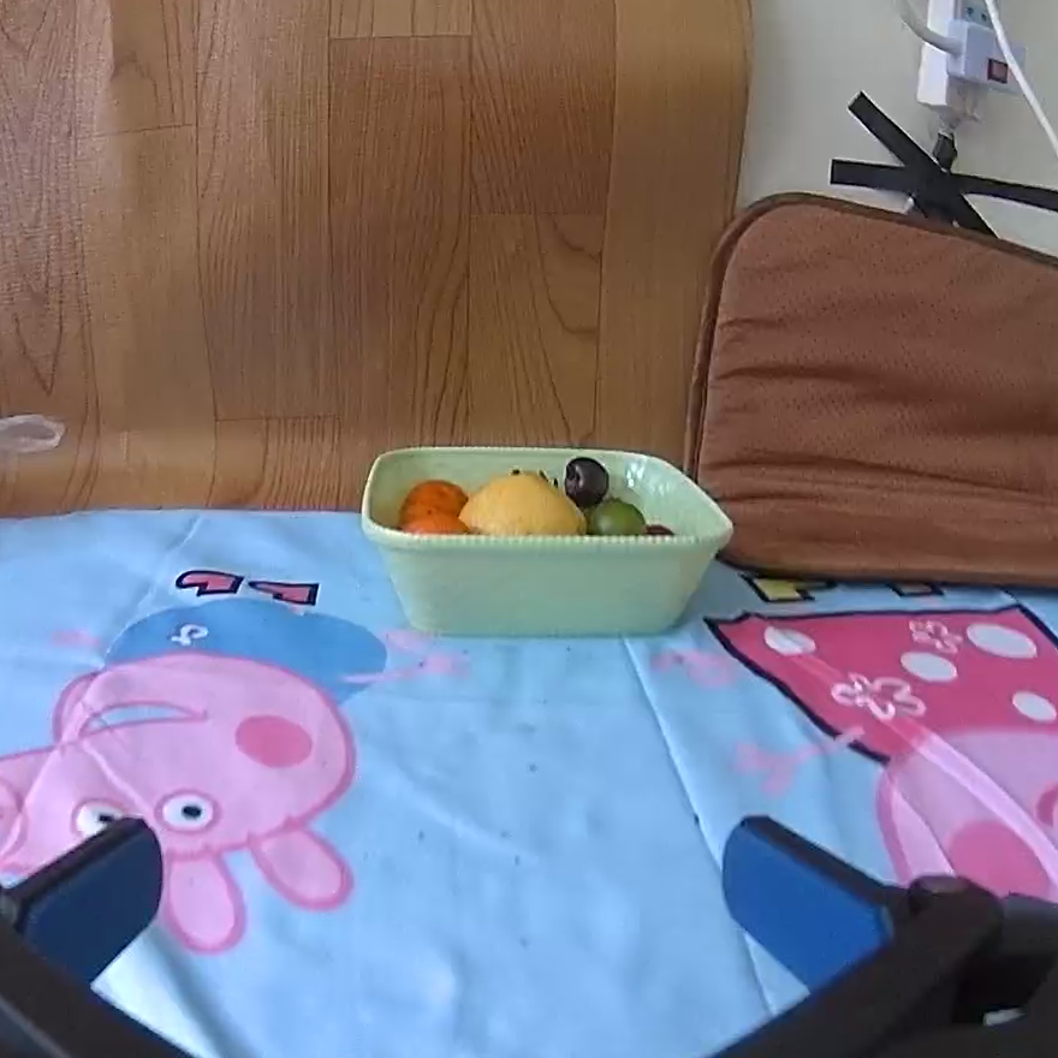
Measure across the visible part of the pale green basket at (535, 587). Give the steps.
True size ≈ 15.4 cm
Edge pixels: (373, 541), (726, 541)
Size in the image = 726 − 373 = 353 px
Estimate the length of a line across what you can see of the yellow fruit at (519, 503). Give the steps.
True size ≈ 5.0 cm
Edge pixels: (467, 503), (574, 505)
Size in the image = √((574 − 467)² + (505 − 503)²) = 107 px
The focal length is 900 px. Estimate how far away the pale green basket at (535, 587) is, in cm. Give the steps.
Distance from the camera = focal length × true size / size in the image = 900 × 15.4 / 353 = 39.3 cm
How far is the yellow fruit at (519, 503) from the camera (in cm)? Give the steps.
Distance from the camera = focal length × true size / size in the image = 900 × 5.0 / 107 = 42.1 cm
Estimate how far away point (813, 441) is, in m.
0.58
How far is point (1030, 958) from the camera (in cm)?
7.4
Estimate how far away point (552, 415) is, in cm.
60.5
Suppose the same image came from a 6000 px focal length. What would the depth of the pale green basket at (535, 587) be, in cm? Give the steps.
Distance from the camera = focal length × true size / size in the image = 6000 × 15.4 / 353 = 261.8 cm
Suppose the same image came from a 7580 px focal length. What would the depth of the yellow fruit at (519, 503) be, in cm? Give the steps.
Distance from the camera = focal length × true size / size in the image = 7580 × 5.0 / 107 = 354.2 cm
